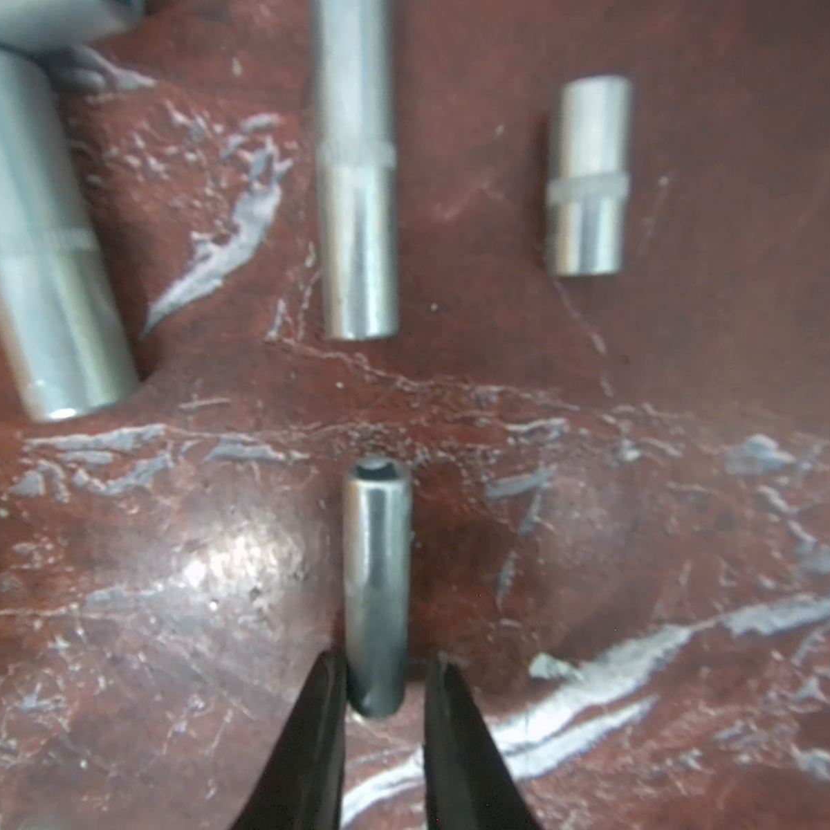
Q: how much sideways and how much vertical for the gripper to target the socket
A: 0 cm to the left and 2 cm up should do it.
Q: In this picture, how far from the camera is the socket?
A: 9 cm, roughly.
